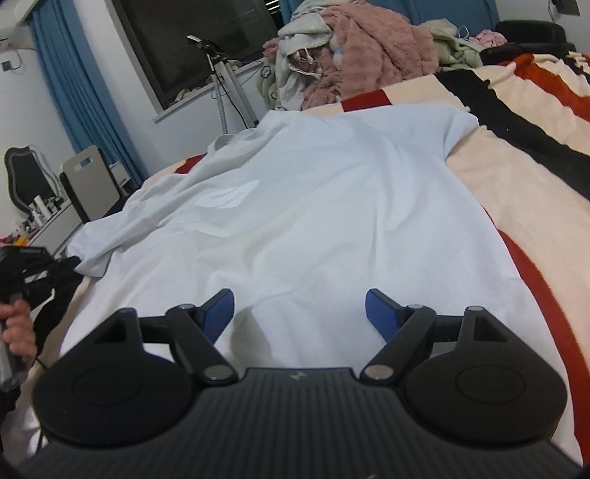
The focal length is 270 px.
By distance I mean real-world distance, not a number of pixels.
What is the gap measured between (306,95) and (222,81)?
0.492 m

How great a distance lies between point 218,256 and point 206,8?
6.023 ft

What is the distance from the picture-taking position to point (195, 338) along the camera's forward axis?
0.234 ft

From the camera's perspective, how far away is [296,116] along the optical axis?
0.437 m

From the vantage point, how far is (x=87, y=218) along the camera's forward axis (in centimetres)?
102.5

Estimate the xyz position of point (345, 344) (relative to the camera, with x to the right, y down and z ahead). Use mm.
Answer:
(26, 65, 142)

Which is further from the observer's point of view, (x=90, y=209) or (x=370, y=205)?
(x=90, y=209)

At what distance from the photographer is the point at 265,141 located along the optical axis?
1.392 feet

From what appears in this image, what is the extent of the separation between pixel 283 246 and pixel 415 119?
0.830 feet

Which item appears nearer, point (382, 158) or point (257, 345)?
point (257, 345)

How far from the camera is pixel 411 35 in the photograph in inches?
32.36

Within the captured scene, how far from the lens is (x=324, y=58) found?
0.966 meters

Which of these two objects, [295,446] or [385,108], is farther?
[385,108]

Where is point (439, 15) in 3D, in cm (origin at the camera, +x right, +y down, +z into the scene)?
(84.3, -128.3, 110.4)

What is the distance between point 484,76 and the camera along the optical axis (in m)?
0.388

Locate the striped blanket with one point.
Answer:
(535,177)

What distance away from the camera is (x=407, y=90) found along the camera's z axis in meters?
0.450

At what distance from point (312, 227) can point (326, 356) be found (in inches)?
4.66

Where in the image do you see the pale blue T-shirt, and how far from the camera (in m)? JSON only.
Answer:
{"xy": [313, 206], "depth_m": 0.255}
